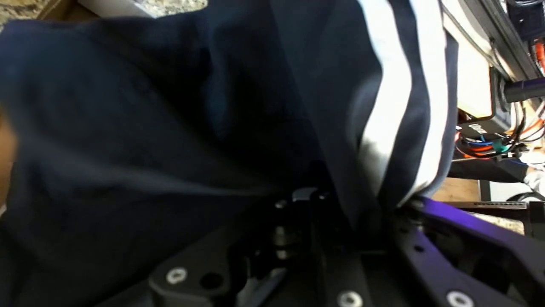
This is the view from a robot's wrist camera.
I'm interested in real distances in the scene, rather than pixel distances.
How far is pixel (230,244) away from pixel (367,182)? 5.1 cm
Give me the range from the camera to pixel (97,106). 14.4 cm
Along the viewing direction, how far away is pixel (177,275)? 8.5 cm
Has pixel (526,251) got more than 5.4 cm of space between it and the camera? yes
